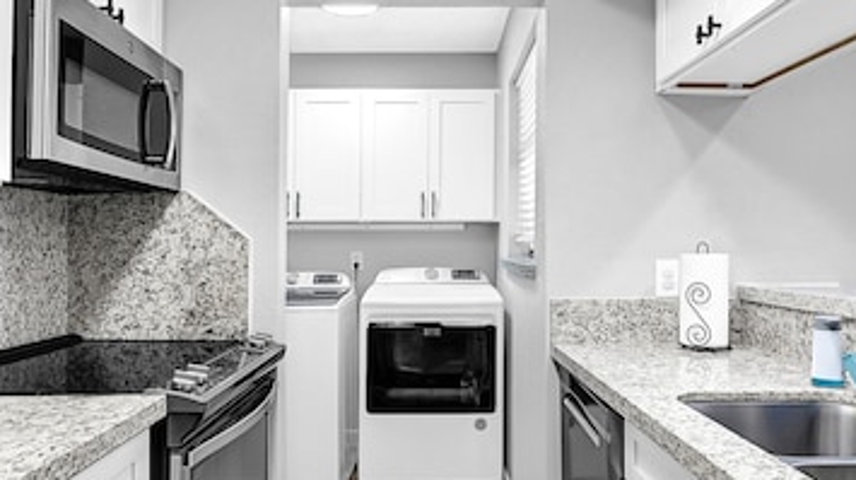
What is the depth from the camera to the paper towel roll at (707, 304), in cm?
227.5
